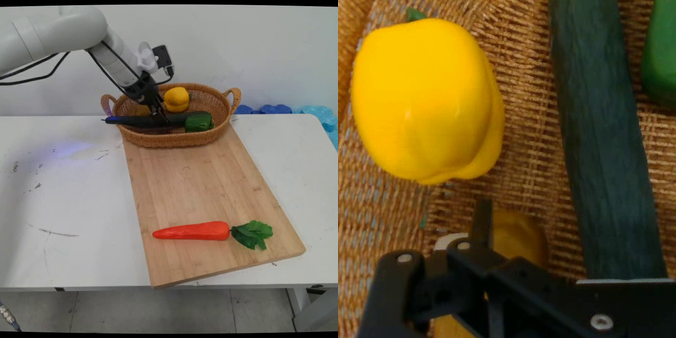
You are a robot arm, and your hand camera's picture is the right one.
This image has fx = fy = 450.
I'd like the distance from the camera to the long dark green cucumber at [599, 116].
approx. 21.1 cm
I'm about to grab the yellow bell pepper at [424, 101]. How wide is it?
approx. 7.3 cm
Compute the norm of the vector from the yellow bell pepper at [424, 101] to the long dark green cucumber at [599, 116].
approx. 8.1 cm
